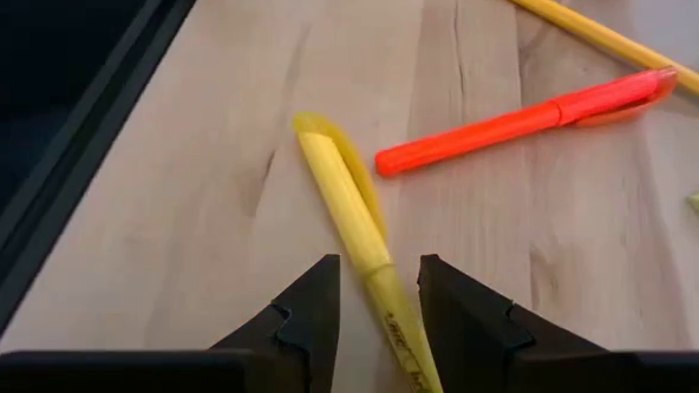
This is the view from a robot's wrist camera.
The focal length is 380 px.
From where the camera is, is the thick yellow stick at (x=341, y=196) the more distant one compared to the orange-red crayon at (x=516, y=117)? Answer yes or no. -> no
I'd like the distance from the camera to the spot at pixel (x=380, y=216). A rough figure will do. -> 13 centimetres
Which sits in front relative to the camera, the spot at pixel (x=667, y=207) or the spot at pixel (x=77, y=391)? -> the spot at pixel (x=77, y=391)
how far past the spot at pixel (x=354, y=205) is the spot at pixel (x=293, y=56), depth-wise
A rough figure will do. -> 4 centimetres
